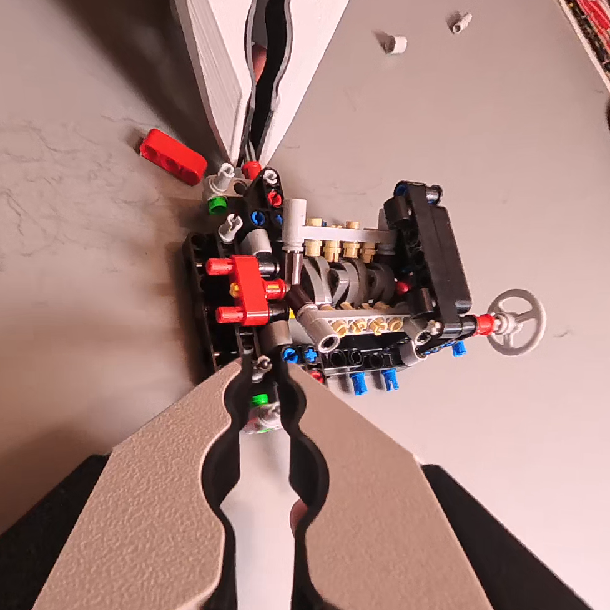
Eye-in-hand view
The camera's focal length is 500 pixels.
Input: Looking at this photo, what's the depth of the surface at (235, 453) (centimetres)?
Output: Roughly 10.0 cm
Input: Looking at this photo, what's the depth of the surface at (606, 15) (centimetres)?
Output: Roughly 42.6 cm
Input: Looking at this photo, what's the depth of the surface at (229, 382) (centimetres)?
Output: Roughly 11.6 cm
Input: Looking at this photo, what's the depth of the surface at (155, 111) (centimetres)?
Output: Roughly 20.6 cm
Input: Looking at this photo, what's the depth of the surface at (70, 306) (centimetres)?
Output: Roughly 16.0 cm
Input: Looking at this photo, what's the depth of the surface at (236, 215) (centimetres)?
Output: Roughly 17.2 cm
